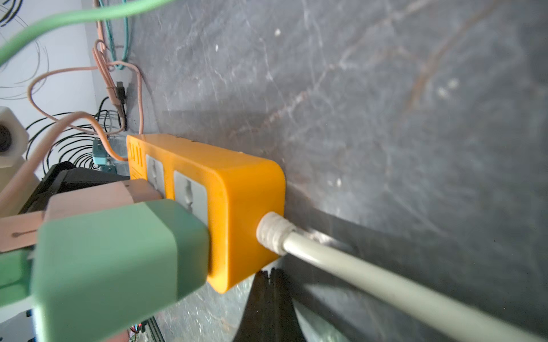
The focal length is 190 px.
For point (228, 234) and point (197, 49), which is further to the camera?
point (197, 49)

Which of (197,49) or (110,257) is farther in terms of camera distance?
(197,49)

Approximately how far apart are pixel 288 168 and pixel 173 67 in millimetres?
132

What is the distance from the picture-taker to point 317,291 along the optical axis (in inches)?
3.20

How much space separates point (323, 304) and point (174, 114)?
0.534 feet

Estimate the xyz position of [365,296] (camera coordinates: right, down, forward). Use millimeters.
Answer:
(34, 42, 67)

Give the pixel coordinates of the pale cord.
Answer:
(385, 278)

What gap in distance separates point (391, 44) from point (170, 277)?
9.9 centimetres

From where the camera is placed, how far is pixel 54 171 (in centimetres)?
19.3

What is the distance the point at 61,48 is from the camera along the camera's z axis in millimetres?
516

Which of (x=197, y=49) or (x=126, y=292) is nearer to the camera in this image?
(x=126, y=292)

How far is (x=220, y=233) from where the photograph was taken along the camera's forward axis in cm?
7.1

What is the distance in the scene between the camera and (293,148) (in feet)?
0.266

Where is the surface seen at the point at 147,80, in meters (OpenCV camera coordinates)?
(-0.125, -0.087, 0.199)

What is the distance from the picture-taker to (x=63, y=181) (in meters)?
0.174

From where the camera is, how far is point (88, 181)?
178 millimetres

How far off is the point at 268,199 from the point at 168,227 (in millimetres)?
40

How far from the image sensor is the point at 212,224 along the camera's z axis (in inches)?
2.91

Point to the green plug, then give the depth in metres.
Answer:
[118, 254], 0.060 metres
